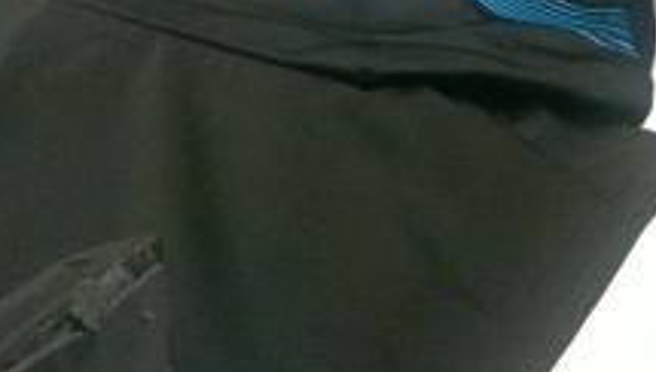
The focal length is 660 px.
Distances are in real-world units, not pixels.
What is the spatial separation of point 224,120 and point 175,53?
1.98 inches

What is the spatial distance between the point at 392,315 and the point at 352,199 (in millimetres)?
50

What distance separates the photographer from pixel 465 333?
183mm

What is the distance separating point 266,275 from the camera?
0.200 m

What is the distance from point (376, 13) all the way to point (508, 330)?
0.179 meters

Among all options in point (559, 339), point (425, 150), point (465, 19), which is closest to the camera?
point (559, 339)

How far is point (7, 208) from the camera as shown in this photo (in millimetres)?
224

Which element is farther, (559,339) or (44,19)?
(44,19)

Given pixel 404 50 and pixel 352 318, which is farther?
pixel 404 50

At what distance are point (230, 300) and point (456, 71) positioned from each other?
0.423ft

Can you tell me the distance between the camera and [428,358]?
0.580ft

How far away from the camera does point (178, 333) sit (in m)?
0.185

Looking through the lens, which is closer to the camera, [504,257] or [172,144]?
[504,257]

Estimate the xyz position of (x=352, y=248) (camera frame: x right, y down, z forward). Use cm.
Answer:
(0.8, 2.0, 20.8)

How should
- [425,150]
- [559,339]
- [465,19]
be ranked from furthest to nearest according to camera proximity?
1. [465,19]
2. [425,150]
3. [559,339]

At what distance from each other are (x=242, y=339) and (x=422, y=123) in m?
0.113

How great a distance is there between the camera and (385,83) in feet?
0.878

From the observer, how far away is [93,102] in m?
0.266

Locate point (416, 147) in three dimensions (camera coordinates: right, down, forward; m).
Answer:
(0.033, -0.014, 0.243)

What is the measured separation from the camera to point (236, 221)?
0.218 meters

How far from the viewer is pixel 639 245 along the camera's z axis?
8.36 inches

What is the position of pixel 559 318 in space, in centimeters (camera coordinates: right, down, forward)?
(6.9, 4.0, 18.8)

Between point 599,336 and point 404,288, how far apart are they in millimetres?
61
